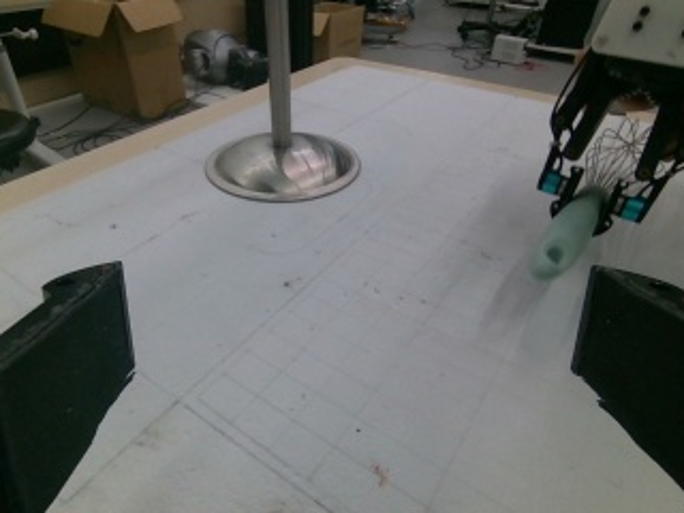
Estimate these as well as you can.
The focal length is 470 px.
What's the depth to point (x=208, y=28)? Roughly 236.5 centimetres
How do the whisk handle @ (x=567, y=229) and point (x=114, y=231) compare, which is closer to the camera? The whisk handle @ (x=567, y=229)
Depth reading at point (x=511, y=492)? Roughly 20.8 centimetres
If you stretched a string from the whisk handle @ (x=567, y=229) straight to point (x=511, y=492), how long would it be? Roughly 15.2 centimetres
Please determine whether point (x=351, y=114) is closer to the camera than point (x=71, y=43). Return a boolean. True
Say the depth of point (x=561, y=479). Roughly 21.4 centimetres
